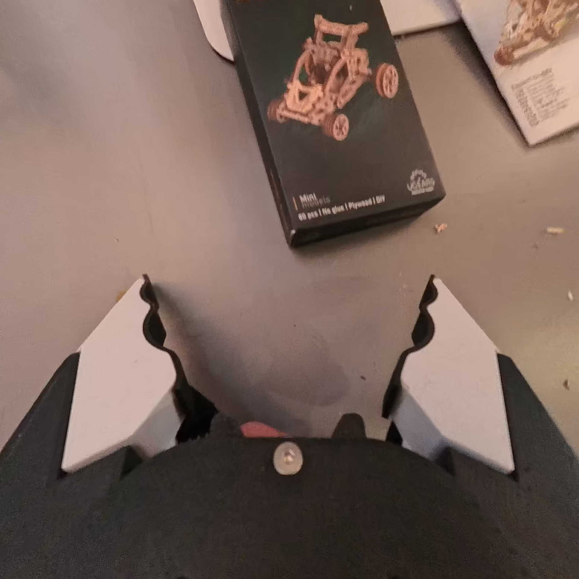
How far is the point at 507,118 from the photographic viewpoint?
0.178 m

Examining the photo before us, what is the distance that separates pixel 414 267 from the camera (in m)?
0.156

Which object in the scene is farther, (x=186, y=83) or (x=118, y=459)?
(x=186, y=83)

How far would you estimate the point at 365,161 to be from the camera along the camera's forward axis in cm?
13.6

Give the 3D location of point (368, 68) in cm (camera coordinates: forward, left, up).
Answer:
(14.3, -4.6, 13.1)

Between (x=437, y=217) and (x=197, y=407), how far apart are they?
189 millimetres

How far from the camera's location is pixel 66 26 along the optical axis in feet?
0.539

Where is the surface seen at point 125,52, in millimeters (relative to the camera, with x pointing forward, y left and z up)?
(165, 111, 161)

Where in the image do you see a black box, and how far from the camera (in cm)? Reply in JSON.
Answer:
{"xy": [337, 125], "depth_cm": 13.7}

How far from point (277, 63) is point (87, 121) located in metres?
0.125

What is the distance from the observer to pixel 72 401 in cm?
6.4

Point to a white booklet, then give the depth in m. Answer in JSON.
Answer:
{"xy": [539, 62], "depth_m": 0.171}

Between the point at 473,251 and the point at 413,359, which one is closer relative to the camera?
the point at 413,359

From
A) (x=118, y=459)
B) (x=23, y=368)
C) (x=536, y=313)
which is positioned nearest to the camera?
(x=118, y=459)

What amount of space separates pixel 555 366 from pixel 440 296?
12.1cm

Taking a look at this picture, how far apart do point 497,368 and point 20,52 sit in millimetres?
310

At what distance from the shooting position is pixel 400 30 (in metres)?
0.179

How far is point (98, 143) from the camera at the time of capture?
153 millimetres

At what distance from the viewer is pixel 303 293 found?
148mm
